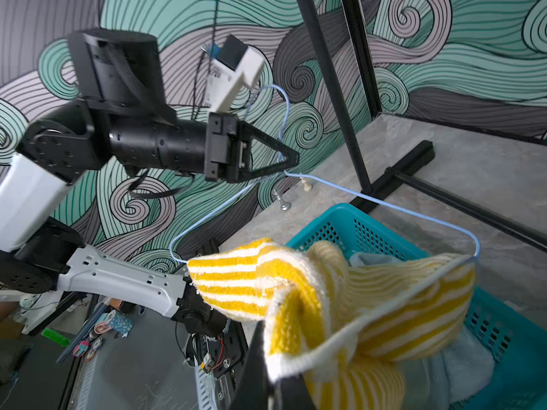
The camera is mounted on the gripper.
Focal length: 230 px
1. Find the depth of the spot at pixel (526, 314).
About 33.3 centimetres
2. Find the depth of the spot at pixel (169, 298).
About 42.9 centimetres
3. how far away is the spot at pixel (191, 243) from the camera in this shot
About 77.6 centimetres
4. What's the straight distance from the spot at pixel (526, 314) over to the spot at pixel (175, 171)?
About 50.4 centimetres
5. What is the distance between the camera and the spot at pixel (175, 171)?
About 25.9 centimetres
6. Estimate depth: the spot at pixel (344, 49).
About 73.2 centimetres
7. How far off is the spot at pixel (191, 243) from the spot at pixel (43, 182)?
About 54.7 centimetres
